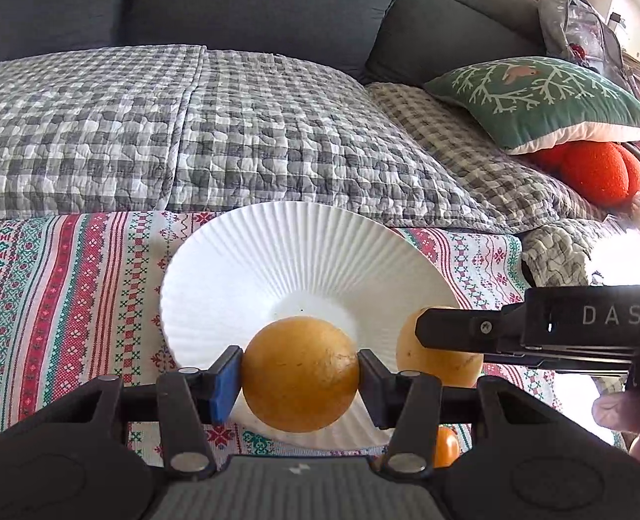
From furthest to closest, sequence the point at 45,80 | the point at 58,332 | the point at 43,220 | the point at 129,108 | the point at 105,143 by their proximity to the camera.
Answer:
the point at 45,80, the point at 129,108, the point at 105,143, the point at 43,220, the point at 58,332

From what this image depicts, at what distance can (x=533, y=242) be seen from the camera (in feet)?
1.28

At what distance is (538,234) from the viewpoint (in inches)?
15.61

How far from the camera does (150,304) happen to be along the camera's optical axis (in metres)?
0.24

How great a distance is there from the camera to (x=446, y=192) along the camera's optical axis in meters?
0.40

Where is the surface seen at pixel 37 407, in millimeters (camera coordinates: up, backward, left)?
(-88, -160, 169)

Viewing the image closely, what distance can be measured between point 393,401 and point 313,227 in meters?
0.22

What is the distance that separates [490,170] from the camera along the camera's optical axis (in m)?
0.47

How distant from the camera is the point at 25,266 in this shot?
0.23m

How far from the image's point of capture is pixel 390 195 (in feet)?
1.24

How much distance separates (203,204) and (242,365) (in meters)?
0.23

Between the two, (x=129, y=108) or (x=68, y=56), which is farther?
(x=68, y=56)

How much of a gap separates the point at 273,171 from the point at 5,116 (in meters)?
0.33

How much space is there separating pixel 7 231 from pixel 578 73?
81.8 centimetres

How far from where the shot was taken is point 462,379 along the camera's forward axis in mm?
152

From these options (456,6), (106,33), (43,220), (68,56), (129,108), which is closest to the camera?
(43,220)

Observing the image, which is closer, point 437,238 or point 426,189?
point 437,238

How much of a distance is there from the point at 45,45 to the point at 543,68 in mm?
977

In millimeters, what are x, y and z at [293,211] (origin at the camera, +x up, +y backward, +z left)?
(41, -309, 23)

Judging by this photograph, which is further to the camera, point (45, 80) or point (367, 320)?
point (45, 80)

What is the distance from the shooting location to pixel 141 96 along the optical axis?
0.35 meters

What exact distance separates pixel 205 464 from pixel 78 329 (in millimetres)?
212

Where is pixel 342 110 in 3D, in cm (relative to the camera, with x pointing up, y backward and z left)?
(21.0, -48.9, -3.4)
